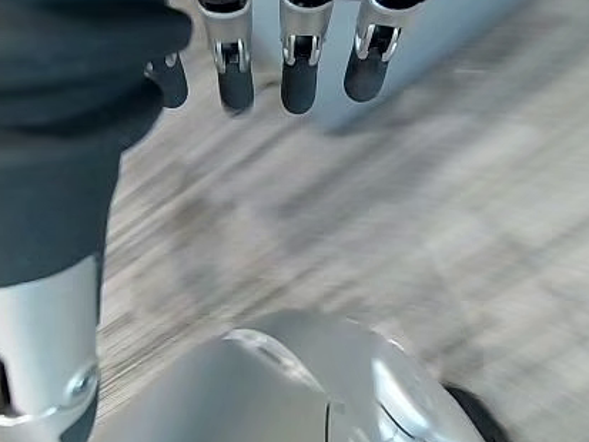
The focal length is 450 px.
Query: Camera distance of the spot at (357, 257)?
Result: Approximately 732 mm.
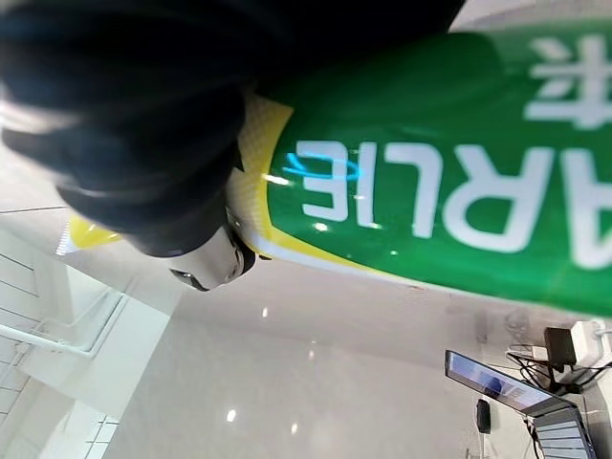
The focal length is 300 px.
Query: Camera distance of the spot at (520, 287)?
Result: Approximately 74 mm.
